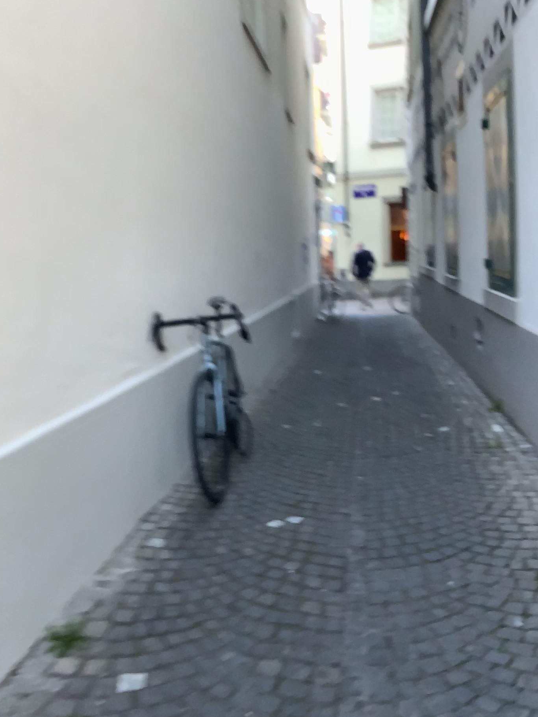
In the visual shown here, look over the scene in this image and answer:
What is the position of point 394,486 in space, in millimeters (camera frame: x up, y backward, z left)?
(-707, -3502, -694)

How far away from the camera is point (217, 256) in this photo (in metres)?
4.88

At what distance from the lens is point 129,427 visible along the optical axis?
2995 mm

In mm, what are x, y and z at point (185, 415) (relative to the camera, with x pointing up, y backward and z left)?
(-338, -3734, 493)

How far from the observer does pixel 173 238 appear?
3.84 m

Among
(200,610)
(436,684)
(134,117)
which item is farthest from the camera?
(134,117)

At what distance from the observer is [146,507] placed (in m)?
3.18

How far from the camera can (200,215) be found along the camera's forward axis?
14.5ft

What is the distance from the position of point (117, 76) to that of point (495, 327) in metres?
3.18

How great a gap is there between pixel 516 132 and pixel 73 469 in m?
3.32

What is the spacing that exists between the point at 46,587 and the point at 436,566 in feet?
4.92

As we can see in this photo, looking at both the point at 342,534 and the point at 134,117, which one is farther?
the point at 134,117

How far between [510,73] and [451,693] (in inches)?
143

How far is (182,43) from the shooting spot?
4026mm

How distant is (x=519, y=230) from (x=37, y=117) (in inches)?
120

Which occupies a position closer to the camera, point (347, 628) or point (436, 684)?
point (436, 684)

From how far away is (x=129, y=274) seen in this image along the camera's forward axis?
3.13 m

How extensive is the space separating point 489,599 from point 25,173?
2.23m

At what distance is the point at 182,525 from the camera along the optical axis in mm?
3040

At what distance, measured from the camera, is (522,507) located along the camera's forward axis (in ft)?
10.1

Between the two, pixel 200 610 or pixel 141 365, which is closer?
pixel 200 610

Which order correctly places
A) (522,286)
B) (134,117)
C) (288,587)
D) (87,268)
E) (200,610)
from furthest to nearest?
(522,286)
(134,117)
(87,268)
(288,587)
(200,610)

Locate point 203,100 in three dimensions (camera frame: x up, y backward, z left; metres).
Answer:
(1.85, -4.51, 0.47)
